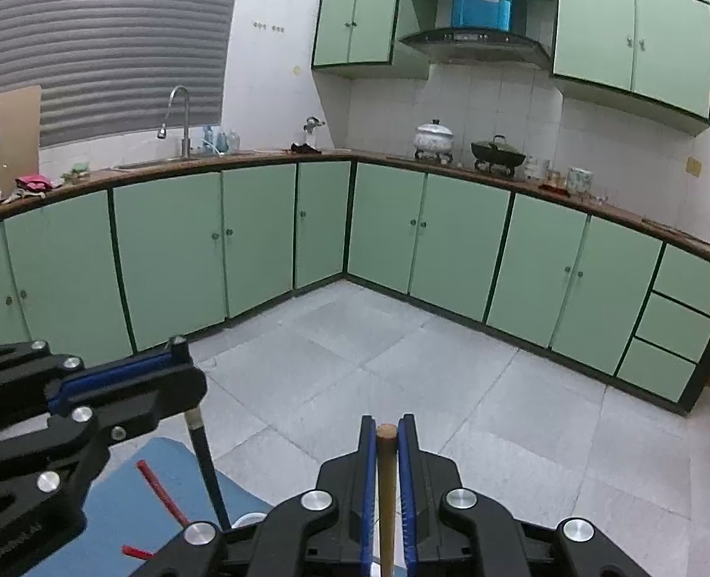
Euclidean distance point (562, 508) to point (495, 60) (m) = 2.22
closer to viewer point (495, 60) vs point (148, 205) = point (148, 205)
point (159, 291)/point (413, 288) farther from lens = point (413, 288)
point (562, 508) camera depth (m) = 0.87
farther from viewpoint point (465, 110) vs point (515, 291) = point (465, 110)
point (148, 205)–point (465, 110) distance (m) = 1.85
